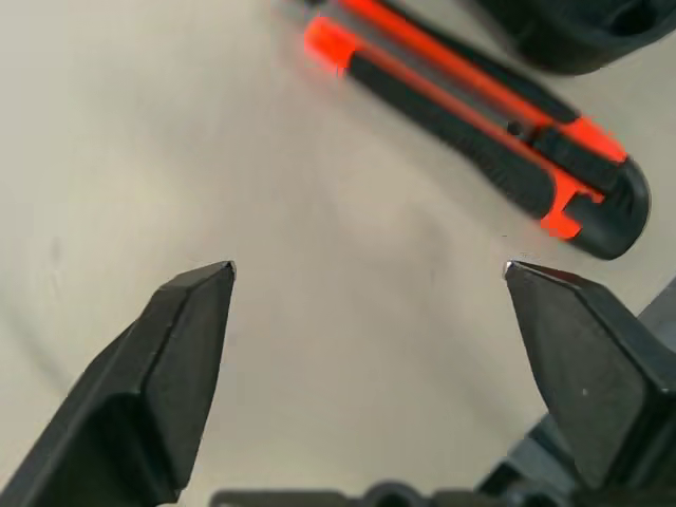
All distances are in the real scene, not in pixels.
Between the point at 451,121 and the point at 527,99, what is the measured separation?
0.090 feet

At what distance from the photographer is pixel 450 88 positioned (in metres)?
0.138

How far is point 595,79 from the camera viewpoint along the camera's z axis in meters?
0.152

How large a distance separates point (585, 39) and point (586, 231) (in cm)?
6.3

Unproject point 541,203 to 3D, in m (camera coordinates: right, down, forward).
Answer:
(0.070, -0.018, 0.143)

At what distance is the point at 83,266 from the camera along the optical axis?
13.5 cm

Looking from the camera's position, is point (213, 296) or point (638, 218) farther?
point (638, 218)

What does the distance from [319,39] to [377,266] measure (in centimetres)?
7.9

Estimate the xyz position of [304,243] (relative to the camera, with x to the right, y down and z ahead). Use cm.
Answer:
(-1.1, -0.4, 14.2)

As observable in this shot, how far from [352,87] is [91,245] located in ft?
0.331

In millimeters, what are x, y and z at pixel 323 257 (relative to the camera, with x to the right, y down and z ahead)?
(-4, 0, 142)

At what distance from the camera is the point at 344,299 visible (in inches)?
5.60

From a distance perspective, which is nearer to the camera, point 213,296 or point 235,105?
point 213,296

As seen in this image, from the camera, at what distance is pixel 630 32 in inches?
5.41

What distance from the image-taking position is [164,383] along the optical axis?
0.064 m

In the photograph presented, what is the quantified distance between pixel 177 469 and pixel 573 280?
0.078m

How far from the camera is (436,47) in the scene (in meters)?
0.140

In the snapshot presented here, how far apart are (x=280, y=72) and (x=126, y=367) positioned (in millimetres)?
111

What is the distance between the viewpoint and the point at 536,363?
0.088 m

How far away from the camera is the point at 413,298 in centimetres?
14.5

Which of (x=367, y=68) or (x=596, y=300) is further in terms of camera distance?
(x=367, y=68)
